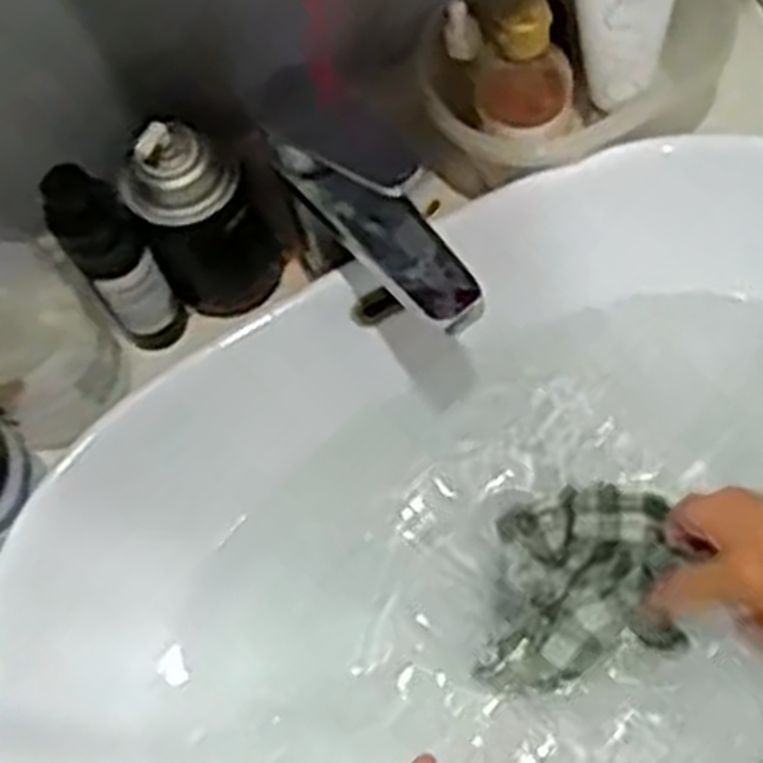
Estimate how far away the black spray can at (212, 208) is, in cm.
65.0
